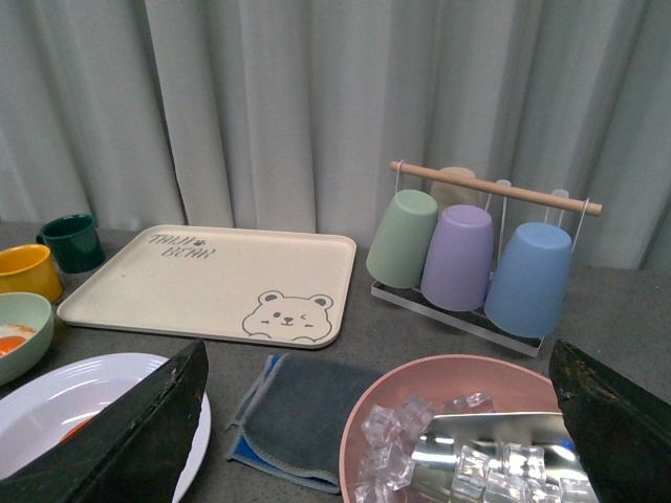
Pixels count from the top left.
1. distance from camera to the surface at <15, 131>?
About 27.2 inches.
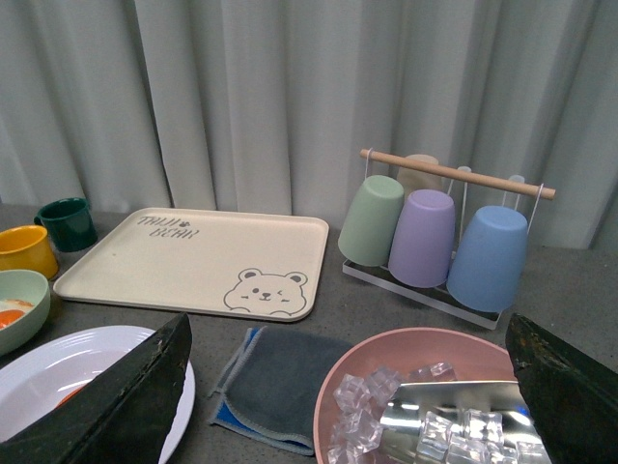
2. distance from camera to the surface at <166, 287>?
About 22.3 inches.
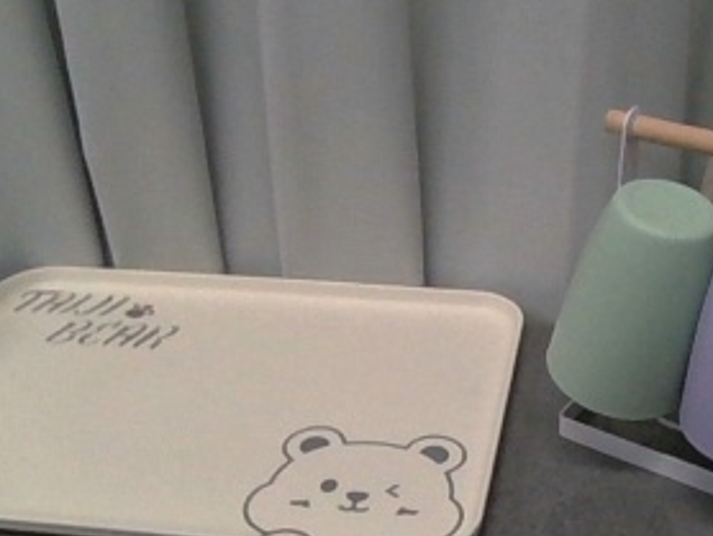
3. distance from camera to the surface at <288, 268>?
About 29.5 inches.
